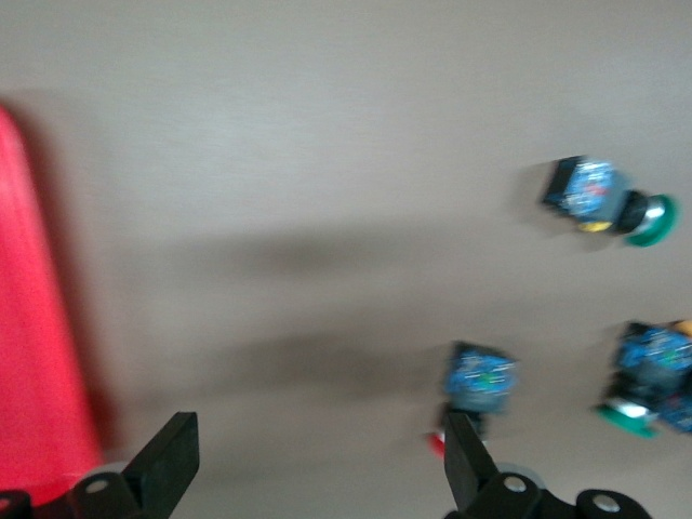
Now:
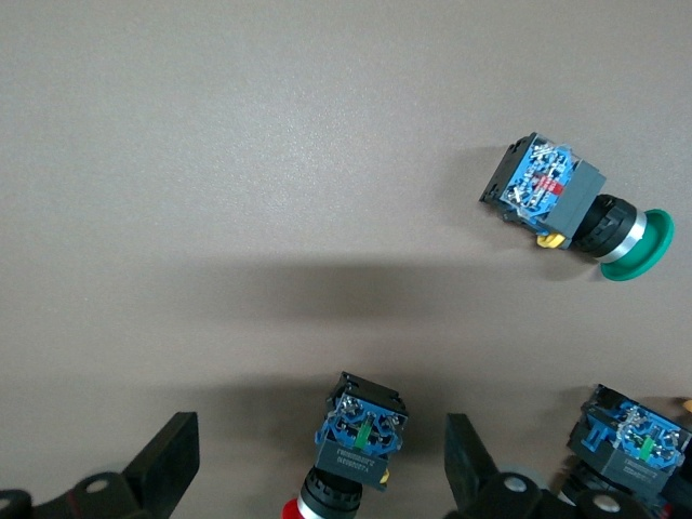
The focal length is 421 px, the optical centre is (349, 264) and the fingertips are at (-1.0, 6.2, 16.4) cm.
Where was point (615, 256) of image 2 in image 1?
[639, 231]
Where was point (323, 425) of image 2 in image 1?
[452, 378]
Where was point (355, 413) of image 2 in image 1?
[476, 367]
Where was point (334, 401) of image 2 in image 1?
[458, 361]
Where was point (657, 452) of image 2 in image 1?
[674, 360]
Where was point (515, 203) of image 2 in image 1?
[569, 205]
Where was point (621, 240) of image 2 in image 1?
[641, 219]
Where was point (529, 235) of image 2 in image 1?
[572, 222]
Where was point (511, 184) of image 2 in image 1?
[566, 192]
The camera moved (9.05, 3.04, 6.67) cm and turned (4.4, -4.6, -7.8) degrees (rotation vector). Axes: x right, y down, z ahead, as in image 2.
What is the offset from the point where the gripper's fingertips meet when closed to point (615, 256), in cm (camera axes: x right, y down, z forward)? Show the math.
Same point in image 1: (639, 231)
Lens distortion: small
With the camera's turn undone = (639, 231) rotated by (-4.4, 4.6, 7.8) degrees = (692, 307)
Parallax in x = 692 − 615 = 77 px
Pixels from centre = 692 − 349 = 343 px
Depth = (focal length × move right − pixels from centre × move ahead) ÷ parallax = (421 × 9.05 − 343 × 6.67) ÷ 77 = (3810.05 − 2287.81) ÷ 77 = 1522.24 ÷ 77 = 19.8 cm
Right of the camera ≈ 12.7 cm
Down from the camera ≈ -0.4 cm
From the fingertips = (right, down, depth) − fingertips = (12.7, -0.4, 19.8) − (-1.0, 6.2, 16.4) = (13.7, -6.6, 3.4) cm
Between the fingers? no
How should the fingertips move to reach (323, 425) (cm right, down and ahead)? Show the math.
Same point in image 1: (452, 378)
Lens distortion: small
With the camera's turn undone = (452, 378) rotated by (-4.4, 4.6, 7.8) degrees = (472, 432)
Parallax in x = 472 − 323 = 149 px
Pixels from centre = 472 − 349 = 123 px
Depth = (focal length × move right − pixels from centre × move ahead) ÷ parallax = (421 × 9.05 − 123 × 6.67) ÷ 149 = (3810.05 − 820.41) ÷ 149 = 2989.64 ÷ 149 = 20.1 cm
Right of the camera = (x − centre x) × depth ÷ focal length = (323 − 349) × 20.1 ÷ 421 = -1.2 cm
Down from the camera = (y − centre y) × depth ÷ focal length = (425 − 264) × 20.1 ÷ 421 = 7.7 cm
From the fingertips = (right, down, depth) − fingertips = (-1.2, 7.7, 20.1) − (-1.0, 6.2, 16.4) = (-0.2, 1.5, 3.7) cm
Between the fingers? no
